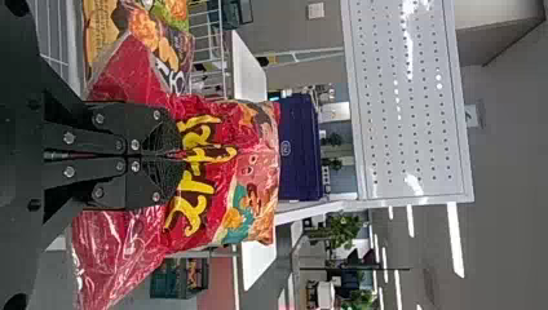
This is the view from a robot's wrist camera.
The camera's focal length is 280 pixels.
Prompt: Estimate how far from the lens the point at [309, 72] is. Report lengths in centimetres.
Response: approximately 245.7 cm

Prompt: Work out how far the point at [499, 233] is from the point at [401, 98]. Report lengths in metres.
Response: approximately 2.836 m

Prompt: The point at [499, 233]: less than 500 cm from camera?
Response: yes

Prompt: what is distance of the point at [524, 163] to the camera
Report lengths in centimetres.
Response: approximately 220.3 cm

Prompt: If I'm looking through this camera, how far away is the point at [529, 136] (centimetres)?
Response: approximately 213.4 cm

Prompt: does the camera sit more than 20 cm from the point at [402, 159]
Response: yes

